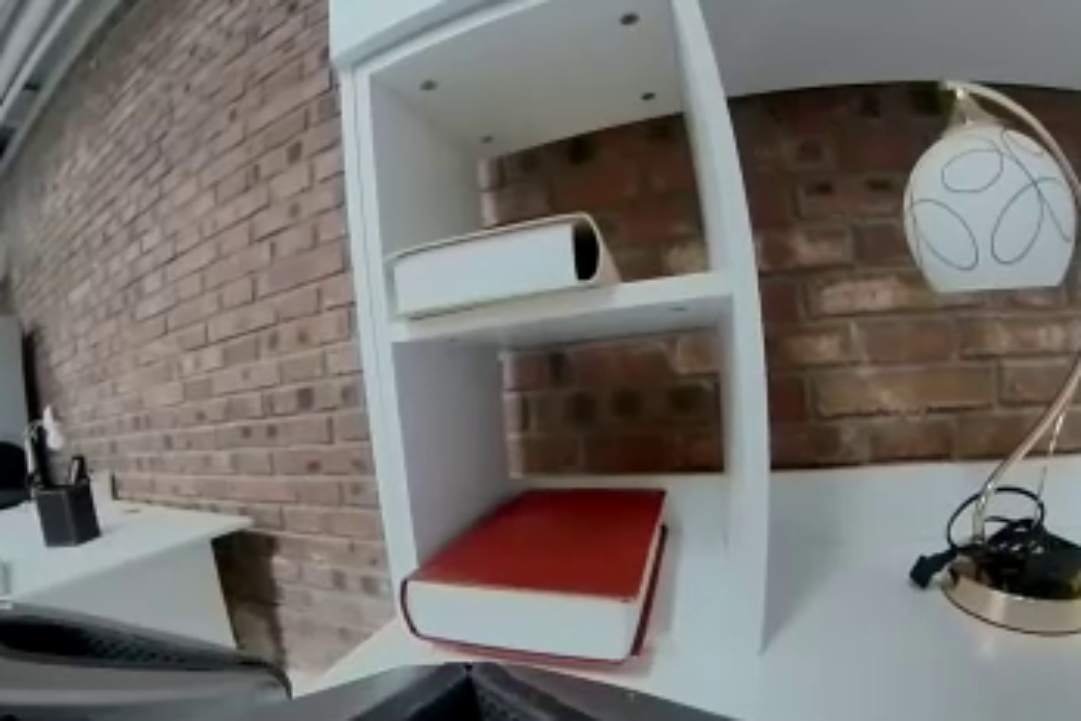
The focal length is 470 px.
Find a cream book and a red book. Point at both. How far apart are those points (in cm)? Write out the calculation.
Cream book: pixel (504, 265), depth: about 30.9 cm
Red book: pixel (554, 560), depth: about 34.0 cm
Gap across the image: about 21.3 cm
Depth gap = 34.0 - 30.9 = 3.1 cm
Straight-line distance = sqrt(gap across the image^2 + depth gap^2) = sqrt(21.3^2 + 3.1^2) = 21.5 cm
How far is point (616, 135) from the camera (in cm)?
54.6
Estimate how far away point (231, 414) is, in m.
0.95
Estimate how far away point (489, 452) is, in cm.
53.8
